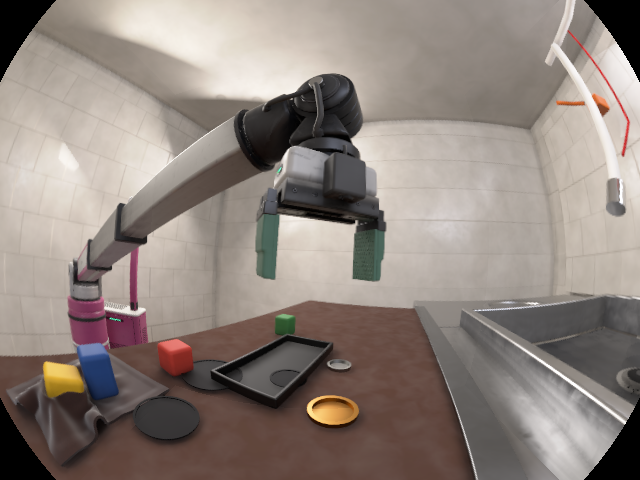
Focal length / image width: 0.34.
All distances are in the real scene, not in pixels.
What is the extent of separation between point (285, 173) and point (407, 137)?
2176 mm

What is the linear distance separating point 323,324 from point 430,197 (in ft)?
5.156

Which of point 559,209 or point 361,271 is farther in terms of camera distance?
point 559,209

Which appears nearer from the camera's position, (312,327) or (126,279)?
(312,327)

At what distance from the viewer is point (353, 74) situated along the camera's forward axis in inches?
54.81

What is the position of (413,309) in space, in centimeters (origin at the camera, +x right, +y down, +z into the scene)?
(50.0, 37.2, 103.5)

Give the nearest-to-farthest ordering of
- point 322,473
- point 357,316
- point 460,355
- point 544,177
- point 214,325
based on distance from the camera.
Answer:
point 322,473 → point 460,355 → point 357,316 → point 544,177 → point 214,325

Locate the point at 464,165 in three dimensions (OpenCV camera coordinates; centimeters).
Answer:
(138.8, -71.5, 165.5)

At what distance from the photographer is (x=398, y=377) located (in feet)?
1.143

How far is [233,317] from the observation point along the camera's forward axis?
2.330 meters

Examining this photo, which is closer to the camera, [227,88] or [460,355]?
[460,355]

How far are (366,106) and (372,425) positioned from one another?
7.406 feet

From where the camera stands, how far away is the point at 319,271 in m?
2.033

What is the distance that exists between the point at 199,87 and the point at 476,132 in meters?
2.787

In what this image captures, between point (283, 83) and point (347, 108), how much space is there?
1.865 metres

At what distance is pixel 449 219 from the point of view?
5.480 ft

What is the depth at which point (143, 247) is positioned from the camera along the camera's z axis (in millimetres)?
1558

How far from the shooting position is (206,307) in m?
2.315

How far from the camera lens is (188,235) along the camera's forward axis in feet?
6.881

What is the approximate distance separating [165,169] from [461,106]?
2.339 metres

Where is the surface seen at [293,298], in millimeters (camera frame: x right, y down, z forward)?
(-266, 586, 2091)

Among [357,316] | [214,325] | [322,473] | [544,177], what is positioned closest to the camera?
[322,473]

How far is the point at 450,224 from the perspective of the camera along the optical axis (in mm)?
1663
